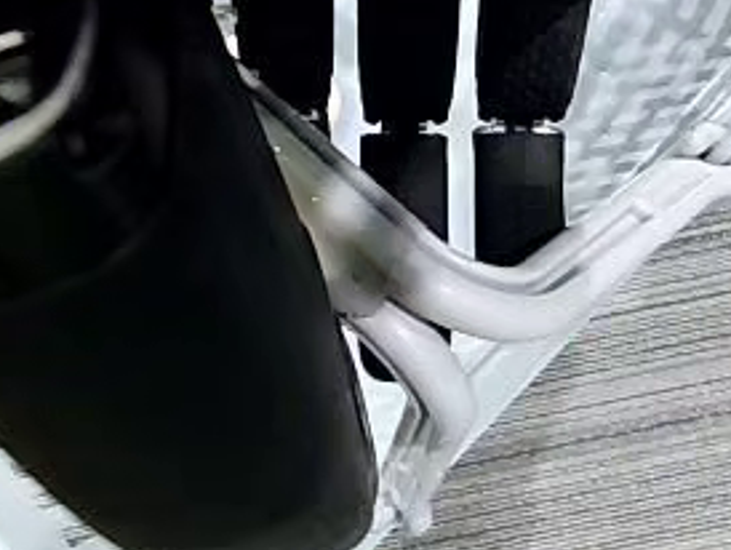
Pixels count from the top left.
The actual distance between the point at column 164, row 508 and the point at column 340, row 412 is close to 0.019 m.
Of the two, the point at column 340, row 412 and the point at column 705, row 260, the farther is the point at column 705, row 260.
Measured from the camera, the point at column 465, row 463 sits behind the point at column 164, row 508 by 0.548 m.
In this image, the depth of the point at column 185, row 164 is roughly 0.053 m.
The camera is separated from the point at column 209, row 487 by 0.068 m.
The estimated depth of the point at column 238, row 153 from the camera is 0.060 m.
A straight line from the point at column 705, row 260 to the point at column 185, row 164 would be 0.659 m long.
